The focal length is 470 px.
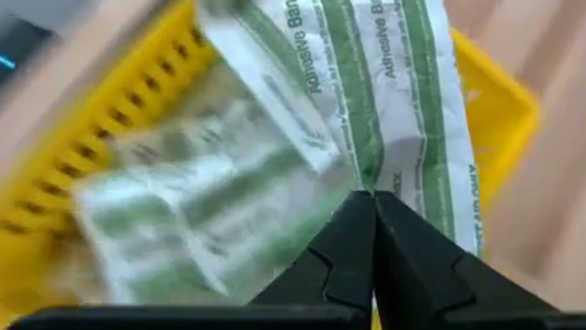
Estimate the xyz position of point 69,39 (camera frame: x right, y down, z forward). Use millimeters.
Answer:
(-88, -50, 188)

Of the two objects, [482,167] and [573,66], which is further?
[573,66]

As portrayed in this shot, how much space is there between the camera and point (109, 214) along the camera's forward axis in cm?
14.3

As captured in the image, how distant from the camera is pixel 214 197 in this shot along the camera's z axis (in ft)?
0.472

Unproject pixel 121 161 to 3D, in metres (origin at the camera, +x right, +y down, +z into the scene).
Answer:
(-0.054, -0.001, 0.151)

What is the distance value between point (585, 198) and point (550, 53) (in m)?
0.073

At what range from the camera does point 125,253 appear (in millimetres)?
143

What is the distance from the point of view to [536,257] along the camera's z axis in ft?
0.670

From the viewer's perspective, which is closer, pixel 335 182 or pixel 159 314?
pixel 159 314

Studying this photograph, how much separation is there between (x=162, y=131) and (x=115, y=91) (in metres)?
0.021

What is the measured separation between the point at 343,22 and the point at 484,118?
7.9cm

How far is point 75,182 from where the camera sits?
5.71 inches

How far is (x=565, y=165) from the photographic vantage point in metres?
0.212

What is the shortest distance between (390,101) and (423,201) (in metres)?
0.026

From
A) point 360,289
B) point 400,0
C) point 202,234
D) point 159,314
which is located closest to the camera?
point 159,314

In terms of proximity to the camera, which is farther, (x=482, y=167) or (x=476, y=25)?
(x=476, y=25)

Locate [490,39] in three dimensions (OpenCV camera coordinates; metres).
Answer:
(0.096, -0.061, 0.214)

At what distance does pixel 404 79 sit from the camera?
10.8 cm

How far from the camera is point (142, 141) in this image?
0.501 ft

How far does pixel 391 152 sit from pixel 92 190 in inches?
3.59

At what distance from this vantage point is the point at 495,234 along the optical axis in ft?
0.666

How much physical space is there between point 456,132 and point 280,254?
0.062 meters

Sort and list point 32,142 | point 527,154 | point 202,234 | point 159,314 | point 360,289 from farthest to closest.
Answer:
point 527,154 → point 32,142 → point 202,234 → point 360,289 → point 159,314
